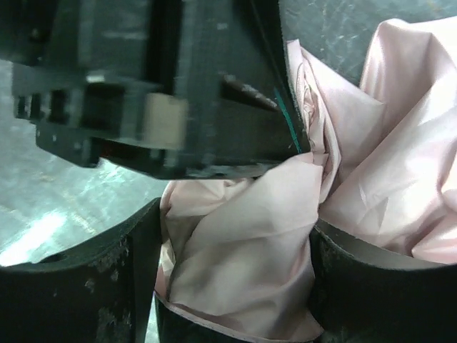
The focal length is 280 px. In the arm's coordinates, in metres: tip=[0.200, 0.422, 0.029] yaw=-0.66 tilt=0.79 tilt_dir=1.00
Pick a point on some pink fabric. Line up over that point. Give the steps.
Pink fabric: at (376, 176)
Where the gripper would land: (223, 205)
Gap right in the image ≈ 0.068 m
Gap up in the image ≈ 0.019 m
Image right, in the arm's axes = (cos(yaw), sin(yaw)) = (cos(-0.66), sin(-0.66)) = (0.790, -0.613)
Image up, in the arm's axes = (-sin(yaw), cos(yaw)) = (0.613, 0.790)
Move = gap right × image right + gap up × image up = 0.068 × (0.790, -0.613) + 0.019 × (0.613, 0.790) = (0.065, -0.027) m
Goal = tip + move = (0.200, 0.422) + (0.065, -0.027) = (0.265, 0.395) m
Distance to move = √(0.065² + (-0.027)²) = 0.070 m
Lined up before moving (within 0.02 m)? 0.070 ≥ 0.02, so no
